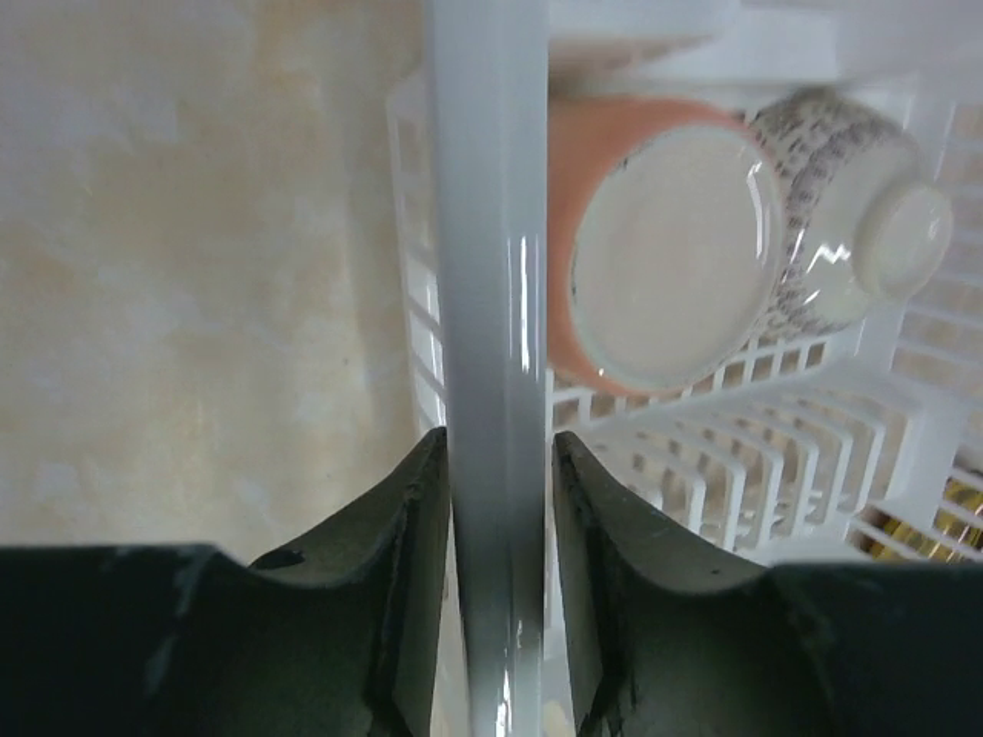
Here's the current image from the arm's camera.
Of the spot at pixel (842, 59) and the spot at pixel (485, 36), the spot at pixel (485, 36) is higher.
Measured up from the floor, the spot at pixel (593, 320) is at one hundred two millimetres.
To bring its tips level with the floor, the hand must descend one hundred seven millimetres.
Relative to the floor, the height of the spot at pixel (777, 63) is forty-six millimetres.
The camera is two hundred twenty-seven millimetres above the floor.
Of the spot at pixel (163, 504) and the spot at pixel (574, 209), the spot at pixel (574, 209) is higher.
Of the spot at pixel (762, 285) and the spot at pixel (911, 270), the spot at pixel (762, 285) is higher.
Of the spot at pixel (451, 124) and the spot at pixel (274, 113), the spot at pixel (451, 124) is higher.
